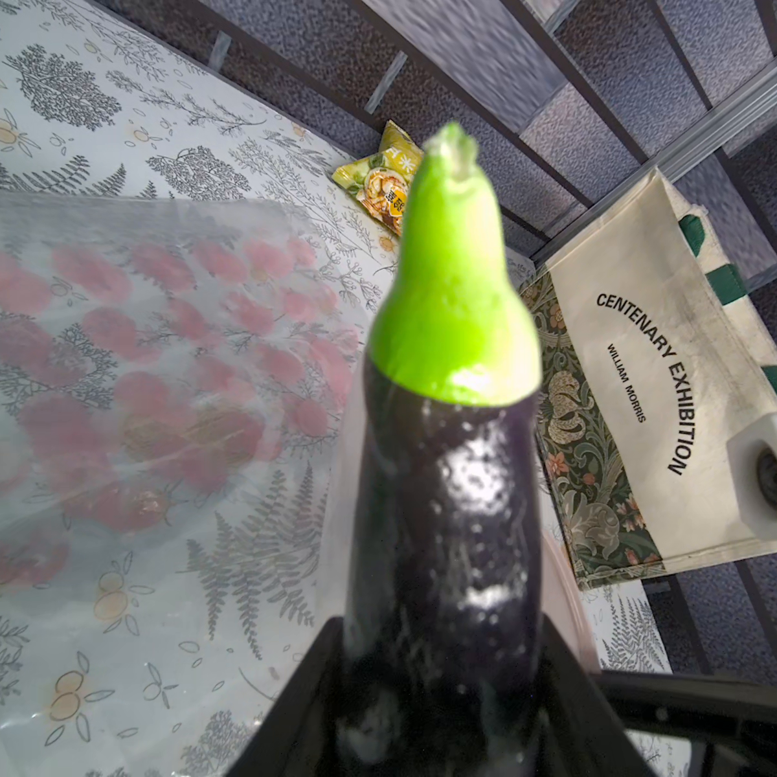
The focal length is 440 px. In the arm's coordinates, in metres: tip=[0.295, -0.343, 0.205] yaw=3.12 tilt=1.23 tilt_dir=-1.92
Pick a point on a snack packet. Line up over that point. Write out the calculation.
Snack packet: pixel (379, 176)
Where the gripper would land: (174, 686)
Error right in the picture ≈ 0.049 m
Error up in the picture ≈ 0.408 m
Picture right, in the arm's axes = (cos(yaw), sin(yaw)) = (cos(3.12), sin(3.12)) = (-1.000, 0.022)
Picture up, in the arm's axes = (-sin(yaw), cos(yaw)) = (-0.022, -1.000)
Move = error right × picture right + error up × picture up = 0.049 × (-1.000, 0.022) + 0.408 × (-0.022, -1.000) = (-0.058, -0.407) m
Target = tip + move = (0.295, -0.343) + (-0.058, -0.407) = (0.237, -0.750) m
Distance to move = √((-0.058)² + (-0.407)²) = 0.411 m
Lined up before the move (within 0.02 m)? 0.411 ≥ 0.02, so no
